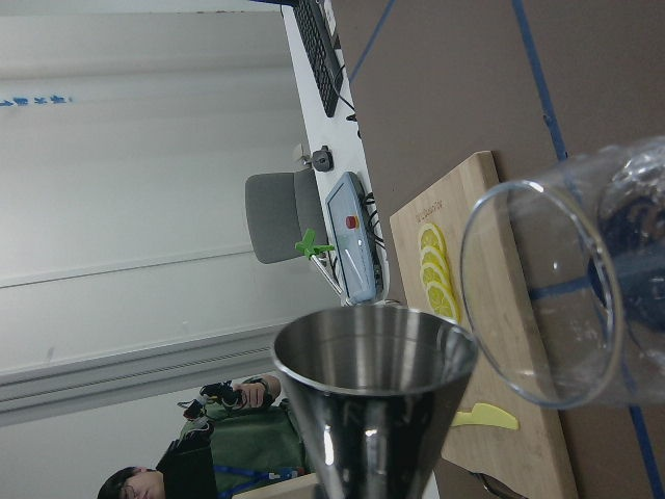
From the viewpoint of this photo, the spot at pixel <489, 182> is 45 centimeters away.
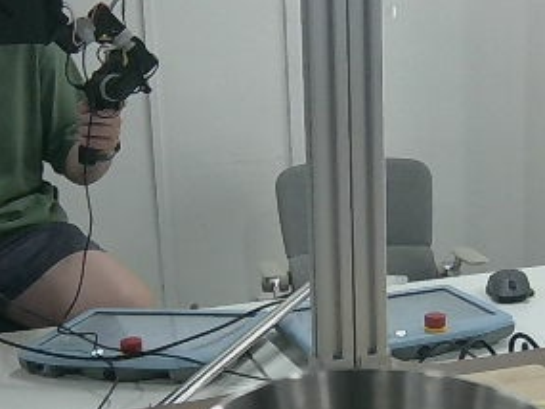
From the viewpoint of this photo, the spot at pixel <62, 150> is 179 centimeters away.
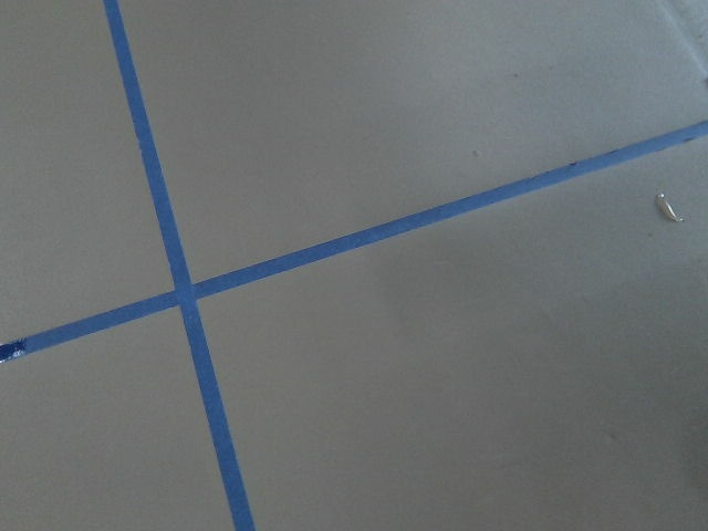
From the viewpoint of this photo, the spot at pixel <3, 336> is 30 centimeters away.
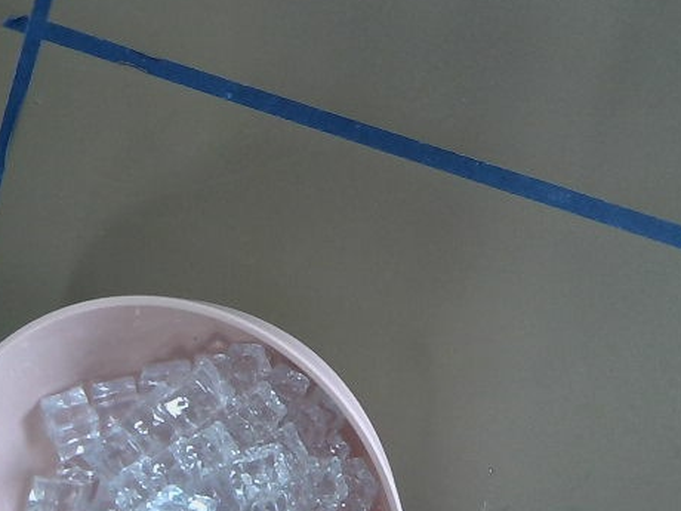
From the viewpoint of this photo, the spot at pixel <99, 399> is 33 centimeters away.
